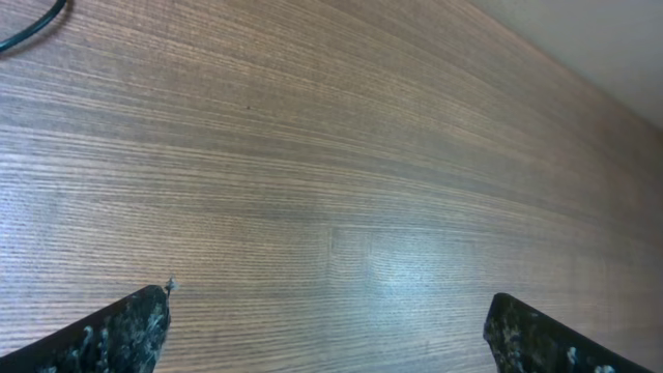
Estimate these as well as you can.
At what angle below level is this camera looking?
About 57°
